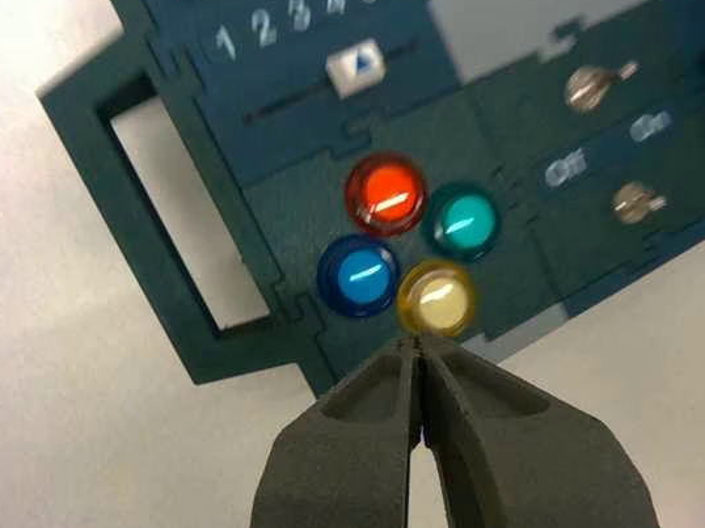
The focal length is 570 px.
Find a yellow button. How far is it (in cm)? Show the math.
Location: (435, 298)
Endpoints: (397, 298), (473, 298)
Apparent span = 473 − 397 = 76 px
Actual span ≈ 3.1 cm
Distance = focal length × actual span / apparent span = 570 × 3.1 / 76 = 23.2 cm
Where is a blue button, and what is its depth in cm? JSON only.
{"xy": [359, 275], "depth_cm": 21.4}
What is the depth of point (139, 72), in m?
0.201
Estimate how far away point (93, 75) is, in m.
0.197
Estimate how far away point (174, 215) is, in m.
0.288
